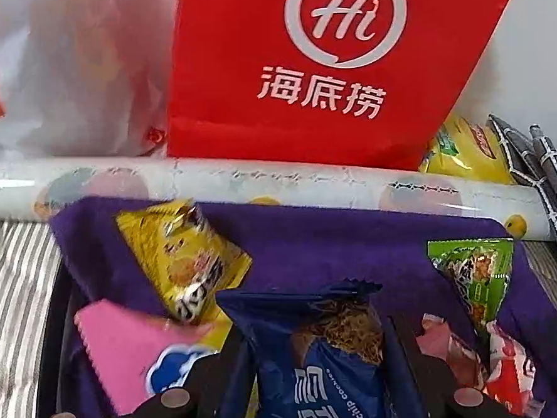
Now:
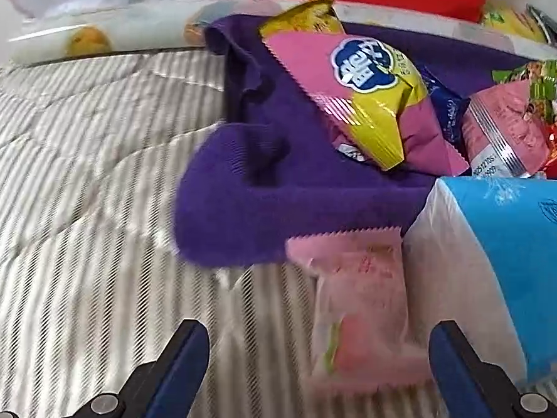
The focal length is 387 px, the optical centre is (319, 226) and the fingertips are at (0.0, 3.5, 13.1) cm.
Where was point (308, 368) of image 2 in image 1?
out of view
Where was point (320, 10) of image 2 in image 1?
[173, 223]
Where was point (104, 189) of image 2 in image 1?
out of view
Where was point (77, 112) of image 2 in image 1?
out of view
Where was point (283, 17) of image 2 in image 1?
[138, 213]
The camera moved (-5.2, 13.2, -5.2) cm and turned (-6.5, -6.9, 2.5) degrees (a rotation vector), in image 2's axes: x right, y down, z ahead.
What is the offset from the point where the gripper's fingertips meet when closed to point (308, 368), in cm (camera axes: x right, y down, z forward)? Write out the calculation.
Same point in image 1: out of view, so can't triangulate
Depth by eye: about 14.7 cm
Right of the camera: about -0.4 cm
Down from the camera: about 5.7 cm
From the fingertips = (right, down, depth) - fingertips = (-0.4, 5.7, 14.7) - (0.0, 3.5, 13.1) = (-0.4, 2.2, 1.6) cm
Is that point where the fingertips would close? no
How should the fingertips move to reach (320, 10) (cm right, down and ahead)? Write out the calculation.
Same point in image 1: (173, 223)
Lens distortion: too large to triangulate
Depth by eye: about 24.1 cm
Right of the camera: about 0.1 cm
Down from the camera: about -15.1 cm
From the fingertips = (right, down, depth) - fingertips = (0.1, -15.1, 24.1) - (0.0, 3.5, 13.1) = (0.1, -18.6, 11.0) cm
Is that point where the fingertips would close? no
